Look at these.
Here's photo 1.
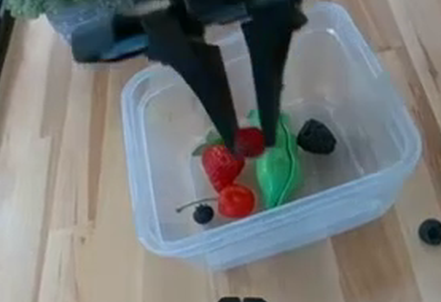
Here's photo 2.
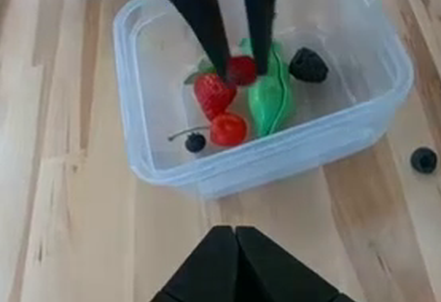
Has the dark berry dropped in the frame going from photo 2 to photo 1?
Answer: yes
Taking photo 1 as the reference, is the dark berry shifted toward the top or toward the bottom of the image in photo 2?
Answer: toward the top
